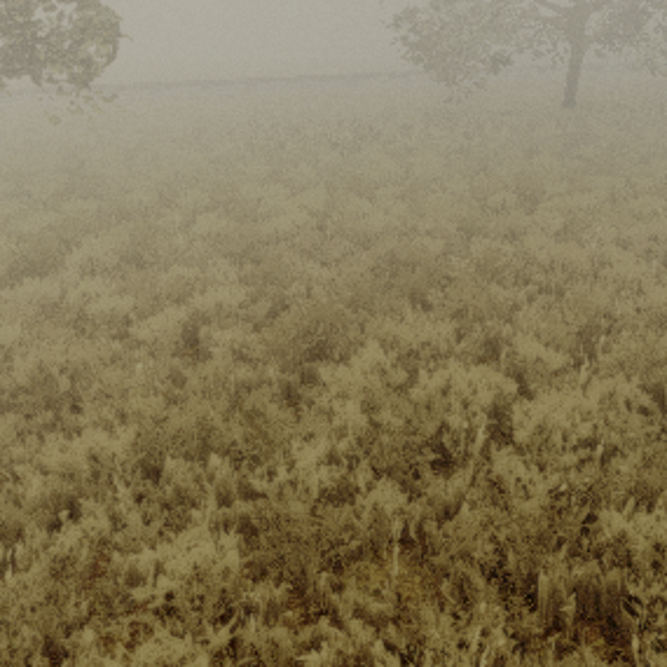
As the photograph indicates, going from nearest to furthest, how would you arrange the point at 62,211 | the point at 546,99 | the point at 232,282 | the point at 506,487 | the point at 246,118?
the point at 506,487 < the point at 232,282 < the point at 62,211 < the point at 246,118 < the point at 546,99

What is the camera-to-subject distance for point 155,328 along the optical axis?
7485 mm

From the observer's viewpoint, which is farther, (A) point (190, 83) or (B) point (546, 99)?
(A) point (190, 83)

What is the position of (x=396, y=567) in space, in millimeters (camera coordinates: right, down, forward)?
(384, 1404, 4827)

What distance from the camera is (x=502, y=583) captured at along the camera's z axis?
4.85 meters

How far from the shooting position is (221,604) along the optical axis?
4777 millimetres

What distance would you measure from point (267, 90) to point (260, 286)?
27.0 metres

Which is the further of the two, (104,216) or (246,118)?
(246,118)

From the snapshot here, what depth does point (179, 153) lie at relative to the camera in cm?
1832

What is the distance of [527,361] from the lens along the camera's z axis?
7.11m

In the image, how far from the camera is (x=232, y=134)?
19.6 metres

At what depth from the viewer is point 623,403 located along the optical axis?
21.3ft

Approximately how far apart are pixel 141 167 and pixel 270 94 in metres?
18.5

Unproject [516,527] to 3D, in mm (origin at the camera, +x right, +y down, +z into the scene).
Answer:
(1089, 1130, 4679)

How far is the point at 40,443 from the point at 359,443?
2.76 meters

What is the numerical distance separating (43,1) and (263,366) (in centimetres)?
940

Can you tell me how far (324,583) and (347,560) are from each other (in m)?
0.42

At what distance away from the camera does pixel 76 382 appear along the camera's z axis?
6997 millimetres

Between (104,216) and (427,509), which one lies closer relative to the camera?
(427,509)

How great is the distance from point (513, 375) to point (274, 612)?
3670 millimetres

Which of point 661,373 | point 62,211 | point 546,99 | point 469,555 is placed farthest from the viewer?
point 546,99

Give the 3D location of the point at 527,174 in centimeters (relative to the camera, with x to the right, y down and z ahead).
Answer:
(404, -338, 1536)

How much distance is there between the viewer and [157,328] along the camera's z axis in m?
7.53
